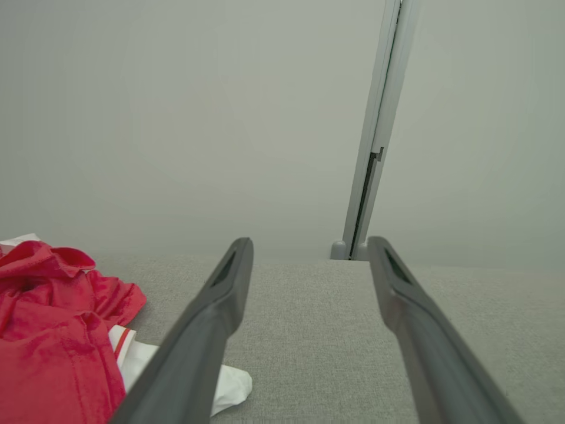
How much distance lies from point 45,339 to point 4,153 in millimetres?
706

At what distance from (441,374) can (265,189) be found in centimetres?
67.8

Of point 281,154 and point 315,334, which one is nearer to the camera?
point 315,334

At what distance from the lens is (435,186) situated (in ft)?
2.317

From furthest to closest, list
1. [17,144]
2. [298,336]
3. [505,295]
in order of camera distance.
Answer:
[17,144], [505,295], [298,336]

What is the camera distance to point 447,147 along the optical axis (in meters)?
0.664

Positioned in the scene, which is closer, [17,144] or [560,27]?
[560,27]

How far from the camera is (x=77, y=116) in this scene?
0.663 meters

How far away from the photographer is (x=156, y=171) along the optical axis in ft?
2.327

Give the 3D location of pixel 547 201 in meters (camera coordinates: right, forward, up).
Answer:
(0.729, 0.708, 0.031)

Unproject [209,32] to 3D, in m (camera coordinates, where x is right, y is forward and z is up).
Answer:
(-0.142, 0.594, 0.351)

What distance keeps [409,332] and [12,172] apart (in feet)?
3.038

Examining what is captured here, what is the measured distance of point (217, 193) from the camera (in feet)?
2.390

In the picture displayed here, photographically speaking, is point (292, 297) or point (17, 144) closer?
point (292, 297)

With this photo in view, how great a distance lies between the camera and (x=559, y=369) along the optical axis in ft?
0.825

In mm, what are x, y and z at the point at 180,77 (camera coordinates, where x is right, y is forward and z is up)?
(-206, 627, 275)

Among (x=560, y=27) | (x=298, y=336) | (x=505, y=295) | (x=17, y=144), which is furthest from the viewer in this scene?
(x=17, y=144)

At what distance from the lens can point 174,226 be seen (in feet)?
2.517

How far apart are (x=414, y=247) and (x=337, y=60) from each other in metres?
0.520

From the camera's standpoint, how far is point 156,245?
79.0cm

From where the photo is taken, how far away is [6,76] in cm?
63.2

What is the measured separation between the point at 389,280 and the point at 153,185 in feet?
2.392

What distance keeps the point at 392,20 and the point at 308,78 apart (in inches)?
7.97
